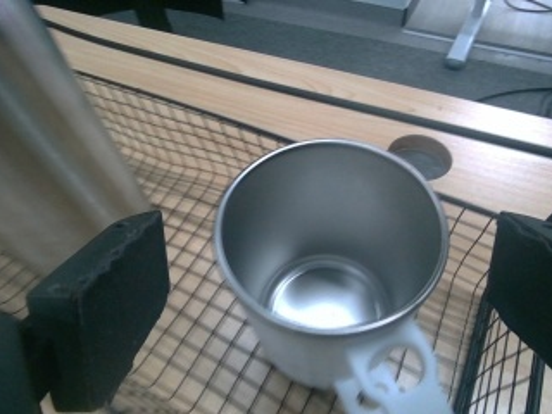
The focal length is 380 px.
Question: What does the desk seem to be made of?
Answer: The desk seems to be made of light wood or a wood-look laminate.

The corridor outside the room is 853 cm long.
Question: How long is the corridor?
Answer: The corridor is 853 cm long.

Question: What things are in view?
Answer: Metal mug, black wire mesh, desk, black gripper fingers, cables, carpet

Question: How far off is the steel mug at (333, 250) from whoever took this picture? (in centimetres) Return JSON.
Answer: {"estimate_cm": 21.2}

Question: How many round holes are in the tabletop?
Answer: There is one round hole visible in the tabletop.

